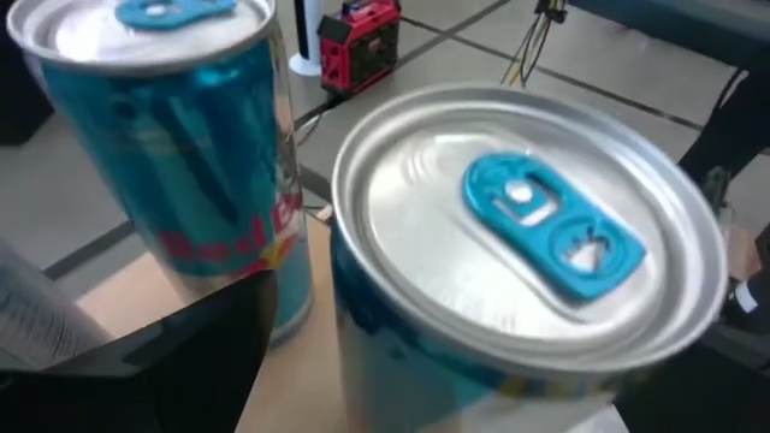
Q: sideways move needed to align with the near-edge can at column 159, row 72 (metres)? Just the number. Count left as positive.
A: 0.053
